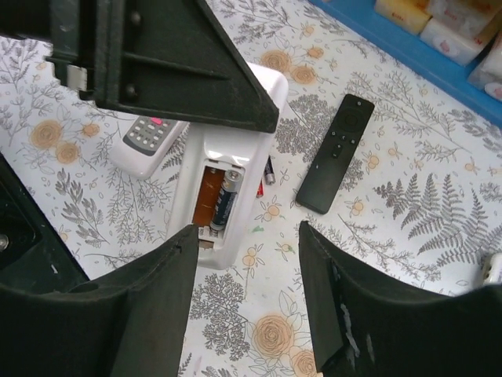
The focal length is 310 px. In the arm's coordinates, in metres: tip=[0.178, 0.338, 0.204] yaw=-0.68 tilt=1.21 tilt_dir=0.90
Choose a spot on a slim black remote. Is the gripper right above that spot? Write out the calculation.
Slim black remote: at (336, 153)
Spot straight below the gripper: (257, 268)
Gap right in the image ~ 0.090 m
Gap up in the image ~ 0.123 m
Image right, in the arm's axes = (cos(yaw), sin(yaw)) = (cos(-0.68), sin(-0.68)) = (0.778, -0.629)
Image up, in the arm's axes = (-sin(yaw), cos(yaw)) = (0.629, 0.778)
Move = gap right * image right + gap up * image up = 0.090 * (0.778, -0.629) + 0.123 * (0.629, 0.778) = (0.147, 0.039) m
Goal = tip + move = (0.178, 0.338) + (0.147, 0.039) = (0.325, 0.377) m
Length of the move = sqrt(0.147**2 + 0.039**2) = 0.152 m
Lined up (within 0.02 m)? 0.152 >= 0.02, so no
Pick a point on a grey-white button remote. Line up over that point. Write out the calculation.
Grey-white button remote: at (145, 137)
Spot straight below the gripper: (257, 268)
Gap right in the image ~ -0.127 m
Gap up in the image ~ 0.144 m
Image right, in the arm's axes = (cos(yaw), sin(yaw)) = (cos(-0.68), sin(-0.68)) = (0.778, -0.629)
Image up, in the arm's axes = (-sin(yaw), cos(yaw)) = (0.629, 0.778)
Move = gap right * image right + gap up * image up = -0.127 * (0.778, -0.629) + 0.144 * (0.629, 0.778) = (-0.008, 0.192) m
Goal = tip + move = (0.178, 0.338) + (-0.008, 0.192) = (0.170, 0.530) m
Length of the move = sqrt((-0.008)**2 + 0.192**2) = 0.192 m
Lined up before moving (within 0.02 m)? 0.192 >= 0.02, so no
